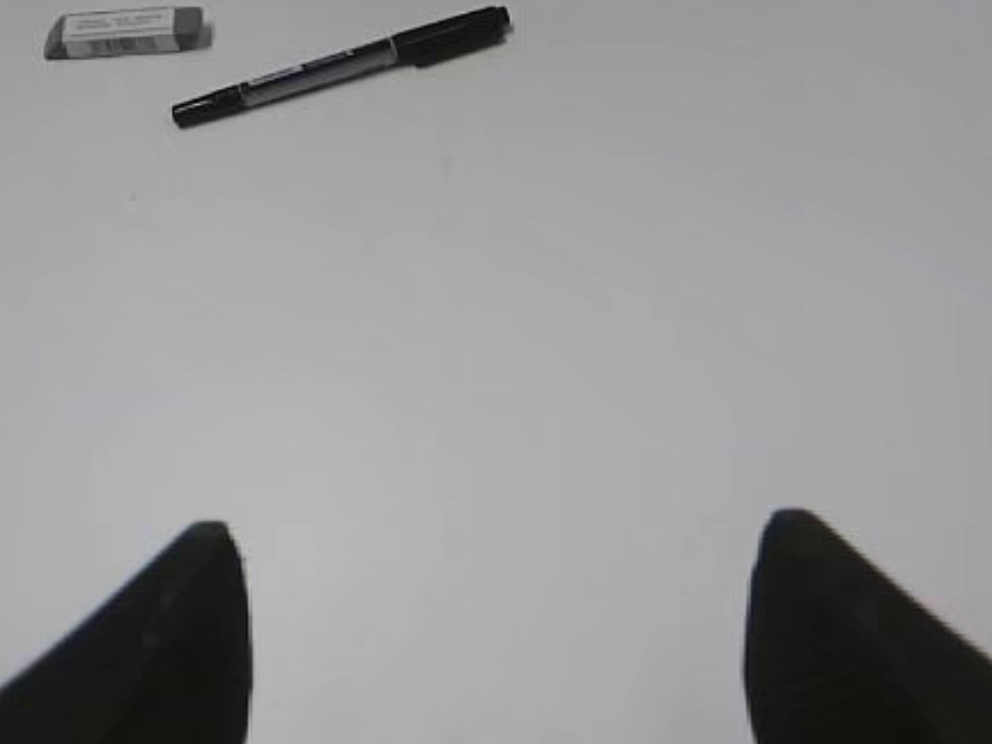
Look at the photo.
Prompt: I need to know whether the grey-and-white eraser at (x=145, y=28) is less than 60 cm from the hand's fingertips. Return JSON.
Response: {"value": true}

